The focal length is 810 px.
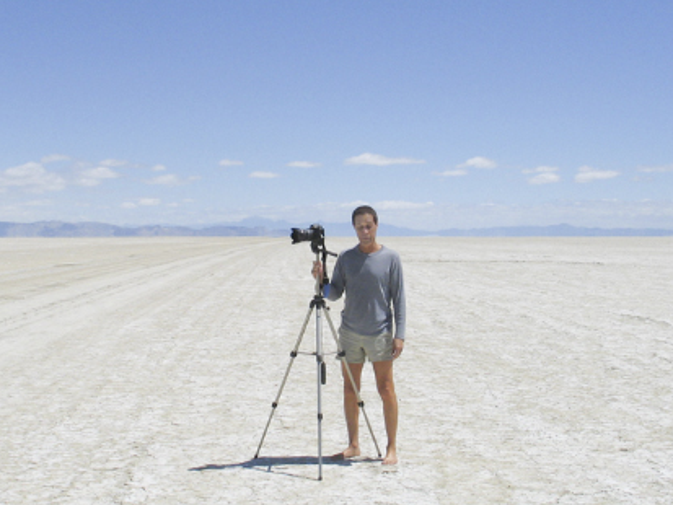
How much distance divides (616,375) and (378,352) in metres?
5.53

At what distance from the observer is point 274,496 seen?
19.8 ft

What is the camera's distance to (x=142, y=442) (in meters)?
7.40

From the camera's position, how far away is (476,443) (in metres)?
7.47

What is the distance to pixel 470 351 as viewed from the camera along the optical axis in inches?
505

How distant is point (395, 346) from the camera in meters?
6.47

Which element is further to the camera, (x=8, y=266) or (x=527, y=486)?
(x=8, y=266)

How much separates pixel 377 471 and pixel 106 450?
2369mm

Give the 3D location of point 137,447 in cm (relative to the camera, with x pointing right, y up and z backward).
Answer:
(-177, -173, -724)

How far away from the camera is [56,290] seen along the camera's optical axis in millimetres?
24196

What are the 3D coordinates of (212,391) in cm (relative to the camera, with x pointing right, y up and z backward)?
(-147, -165, -965)

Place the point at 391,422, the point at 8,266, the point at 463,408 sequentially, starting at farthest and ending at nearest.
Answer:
the point at 8,266 → the point at 463,408 → the point at 391,422

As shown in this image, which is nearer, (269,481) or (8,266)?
(269,481)

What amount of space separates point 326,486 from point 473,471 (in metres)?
1.22

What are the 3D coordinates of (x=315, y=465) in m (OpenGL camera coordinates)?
(-0.18, -1.77, -6.87)

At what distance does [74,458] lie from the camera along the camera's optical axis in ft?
22.5

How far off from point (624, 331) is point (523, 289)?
9.63 m

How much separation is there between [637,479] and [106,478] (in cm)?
412

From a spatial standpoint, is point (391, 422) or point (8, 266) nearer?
point (391, 422)

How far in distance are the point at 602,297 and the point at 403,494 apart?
17.1 metres

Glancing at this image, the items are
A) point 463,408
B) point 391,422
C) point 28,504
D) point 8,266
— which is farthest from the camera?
point 8,266

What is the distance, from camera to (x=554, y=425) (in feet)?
26.8

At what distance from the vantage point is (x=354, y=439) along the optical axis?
701cm
